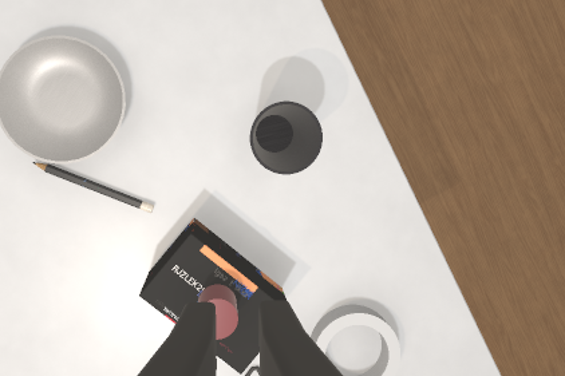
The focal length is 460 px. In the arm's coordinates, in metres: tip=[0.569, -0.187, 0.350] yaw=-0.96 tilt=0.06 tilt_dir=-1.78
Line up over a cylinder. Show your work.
Cylinder: pixel (222, 308)
Where the gripper would land: (221, 171)
Error right in the picture: about -0.002 m
Error up in the picture: about -0.117 m
Picture right, in the arm's axes = (cos(yaw), sin(yaw)) = (cos(-0.96), sin(-0.96)) = (0.574, -0.819)
Picture up, in the arm's axes = (-sin(yaw), cos(yaw)) = (0.819, 0.574)
Move = error right * picture right + error up * picture up = -0.002 * (0.574, -0.819) + (-0.117) * (0.819, 0.574) = (-0.097, -0.066) m
New position = tip + move = (0.569, -0.187) + (-0.097, -0.066) = (0.472, -0.253) m
Distance to move = sqrt((-0.097)^2 + (-0.066)^2) = 0.117 m
Lined up before moving (within 0.02 m)? 0.117 >= 0.02, so no
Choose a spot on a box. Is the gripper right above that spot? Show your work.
Box: pixel (205, 270)
Where the gripper would land: (221, 171)
Error right in the picture: about -0.019 m
Error up in the picture: about -0.093 m
Picture right, in the arm's axes = (cos(yaw), sin(yaw)) = (cos(-0.96), sin(-0.96)) = (0.574, -0.819)
Picture up, in the arm's axes = (-sin(yaw), cos(yaw)) = (0.819, 0.574)
Move = error right * picture right + error up * picture up = -0.019 * (0.574, -0.819) + (-0.093) * (0.819, 0.574) = (-0.087, -0.038) m
New position = tip + move = (0.569, -0.187) + (-0.087, -0.038) = (0.482, -0.225) m
Distance to move = sqrt((-0.087)^2 + (-0.038)^2) = 0.095 m
Lined up (within 0.02 m)? 0.095 >= 0.02, so no
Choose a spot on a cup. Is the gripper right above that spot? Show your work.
Cup: pixel (285, 138)
Where the gripper would land: (221, 171)
Error right in the picture: about 0.075 m
Error up in the picture: about 0.037 m
Picture right, in the arm's axes = (cos(yaw), sin(yaw)) = (cos(-0.96), sin(-0.96)) = (0.574, -0.819)
Picture up, in the arm's axes = (-sin(yaw), cos(yaw)) = (0.819, 0.574)
Move = error right * picture right + error up * picture up = 0.075 * (0.574, -0.819) + 0.037 * (0.819, 0.574) = (0.073, -0.040) m
New position = tip + move = (0.569, -0.187) + (0.073, -0.040) = (0.642, -0.227) m
Distance to move = sqrt(0.073^2 + (-0.040)^2) = 0.083 m
Lined up (within 0.02 m)? 0.083 >= 0.02, so no
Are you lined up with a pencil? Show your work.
Pencil: pixel (95, 186)
Where the gripper would land: (221, 171)
Error right in the picture: about -0.142 m
Error up in the picture: about -0.014 m
Picture right, in the arm's axes = (cos(yaw), sin(yaw)) = (cos(-0.96), sin(-0.96)) = (0.574, -0.819)
Picture up, in the arm's axes = (-sin(yaw), cos(yaw)) = (0.819, 0.574)
Move = error right * picture right + error up * picture up = -0.142 * (0.574, -0.819) + (-0.014) * (0.819, 0.574) = (-0.093, 0.108) m
New position = tip + move = (0.569, -0.187) + (-0.093, 0.108) = (0.476, -0.079) m
Distance to move = sqrt((-0.093)^2 + 0.108^2) = 0.143 m
Lined up (within 0.02 m)? 0.143 >= 0.02, so no
